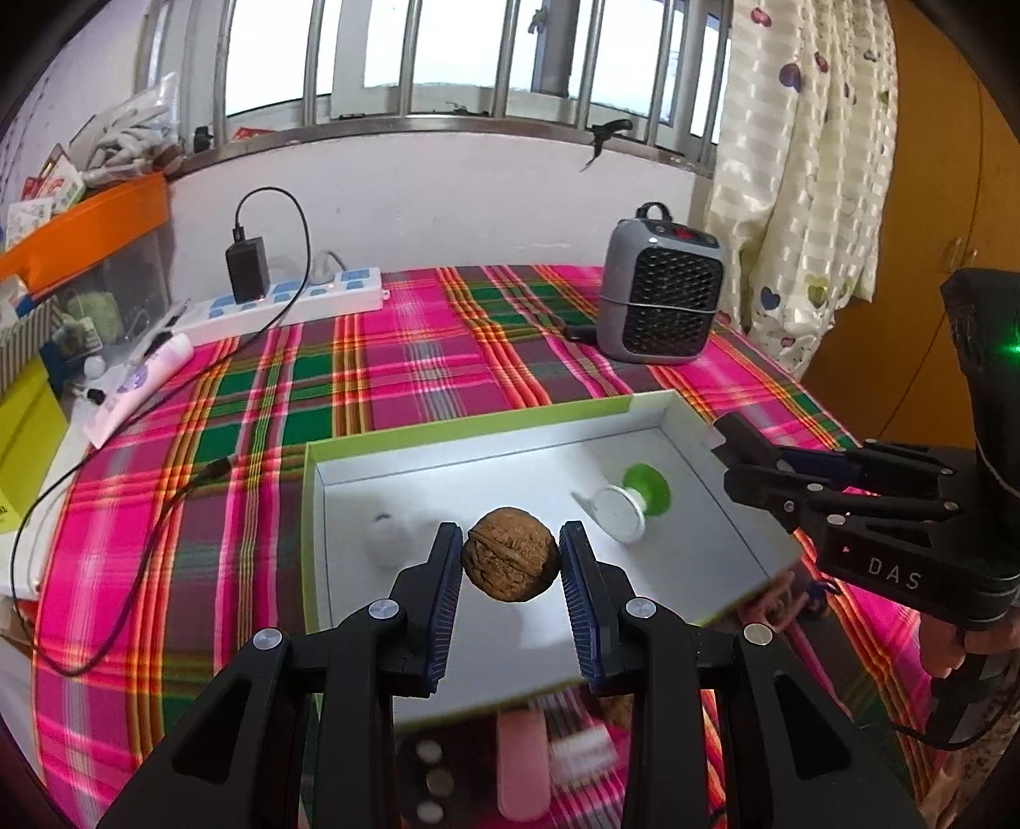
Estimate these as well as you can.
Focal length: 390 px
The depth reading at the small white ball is 6.7 in.
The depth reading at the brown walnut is 4.1 in.
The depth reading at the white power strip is 13.8 in.
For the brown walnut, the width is 1.1 in.
